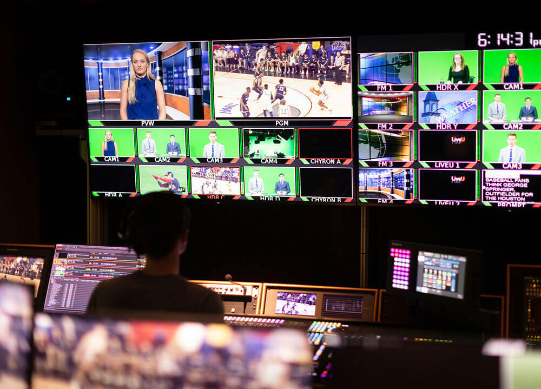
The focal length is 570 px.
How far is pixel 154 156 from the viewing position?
3.71 m

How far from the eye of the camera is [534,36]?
3.20 meters

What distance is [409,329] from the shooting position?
98.1 inches

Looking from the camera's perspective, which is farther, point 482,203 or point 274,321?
point 482,203

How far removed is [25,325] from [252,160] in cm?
251

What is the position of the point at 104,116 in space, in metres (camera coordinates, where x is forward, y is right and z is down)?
(3.74, -1.08, -0.51)

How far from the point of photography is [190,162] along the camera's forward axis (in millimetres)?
3668

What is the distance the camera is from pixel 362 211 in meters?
3.70

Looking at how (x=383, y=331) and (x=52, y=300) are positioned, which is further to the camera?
(x=52, y=300)

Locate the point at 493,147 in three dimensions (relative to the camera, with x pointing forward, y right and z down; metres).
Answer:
(3.30, 1.28, -0.27)

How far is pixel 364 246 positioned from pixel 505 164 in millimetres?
986

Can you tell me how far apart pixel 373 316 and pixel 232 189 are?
3.99ft

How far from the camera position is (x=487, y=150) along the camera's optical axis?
130 inches

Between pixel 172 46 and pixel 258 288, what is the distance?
5.24 feet

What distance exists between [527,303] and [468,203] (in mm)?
760

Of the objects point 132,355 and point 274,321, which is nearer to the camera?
point 132,355

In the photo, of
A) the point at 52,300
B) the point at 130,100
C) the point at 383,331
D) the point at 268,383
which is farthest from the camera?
the point at 130,100

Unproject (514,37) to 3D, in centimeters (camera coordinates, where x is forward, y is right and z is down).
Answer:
(322, 137, -88)

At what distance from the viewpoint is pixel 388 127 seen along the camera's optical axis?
11.2 ft

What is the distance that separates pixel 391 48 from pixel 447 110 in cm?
48

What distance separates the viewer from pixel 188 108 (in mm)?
3617

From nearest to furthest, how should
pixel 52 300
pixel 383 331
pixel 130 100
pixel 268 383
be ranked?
pixel 268 383 < pixel 383 331 < pixel 52 300 < pixel 130 100

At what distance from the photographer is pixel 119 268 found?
3.04m
